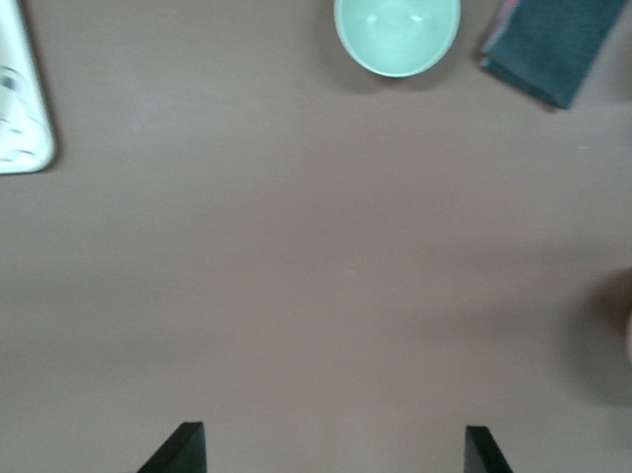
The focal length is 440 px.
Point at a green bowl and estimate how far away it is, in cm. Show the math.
Position in the image: (396, 39)
Endpoints: (340, 38), (453, 38)
Span in the image = 453 - 340 = 113 px
True span: about 11.4 cm
Depth = focal length * true span / span in the image = 440 * 11.4 / 113 = 44.4 cm
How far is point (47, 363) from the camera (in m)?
0.579
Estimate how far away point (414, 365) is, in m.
0.590
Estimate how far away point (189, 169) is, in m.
0.520
